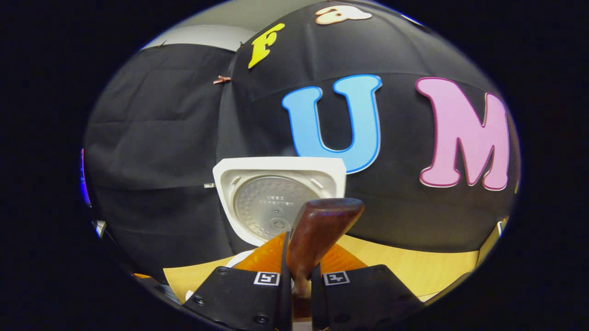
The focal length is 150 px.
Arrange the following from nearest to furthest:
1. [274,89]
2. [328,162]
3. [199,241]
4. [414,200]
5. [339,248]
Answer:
1. [339,248]
2. [328,162]
3. [414,200]
4. [274,89]
5. [199,241]

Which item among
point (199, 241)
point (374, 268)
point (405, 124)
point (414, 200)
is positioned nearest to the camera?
point (374, 268)

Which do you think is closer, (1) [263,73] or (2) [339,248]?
(2) [339,248]

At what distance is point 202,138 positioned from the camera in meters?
0.693

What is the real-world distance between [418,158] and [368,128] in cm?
15.2

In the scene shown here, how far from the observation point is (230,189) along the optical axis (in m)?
0.259

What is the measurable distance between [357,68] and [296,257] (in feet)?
1.417

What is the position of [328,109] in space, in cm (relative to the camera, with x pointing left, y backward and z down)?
(-9.0, -37.6, -19.4)

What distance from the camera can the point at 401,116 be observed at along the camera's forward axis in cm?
25.8

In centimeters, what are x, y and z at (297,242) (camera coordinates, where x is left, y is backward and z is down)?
(-0.1, -7.4, 4.5)

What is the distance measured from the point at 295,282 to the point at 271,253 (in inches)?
1.30

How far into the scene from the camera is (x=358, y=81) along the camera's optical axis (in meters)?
0.283

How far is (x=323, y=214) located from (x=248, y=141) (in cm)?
73.4

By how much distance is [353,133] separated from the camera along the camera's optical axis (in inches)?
13.91

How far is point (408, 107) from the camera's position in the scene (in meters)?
0.237

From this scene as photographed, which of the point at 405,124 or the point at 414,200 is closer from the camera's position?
the point at 405,124

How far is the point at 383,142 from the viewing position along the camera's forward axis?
0.312 metres

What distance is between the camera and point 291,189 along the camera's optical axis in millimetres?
244

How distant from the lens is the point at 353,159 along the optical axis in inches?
14.98

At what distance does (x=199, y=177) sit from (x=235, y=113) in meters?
0.448

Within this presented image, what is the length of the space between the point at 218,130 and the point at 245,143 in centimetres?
22.2

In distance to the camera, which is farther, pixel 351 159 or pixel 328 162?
pixel 351 159

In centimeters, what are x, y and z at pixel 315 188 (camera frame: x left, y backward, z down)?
(-3.1, -23.6, 3.2)
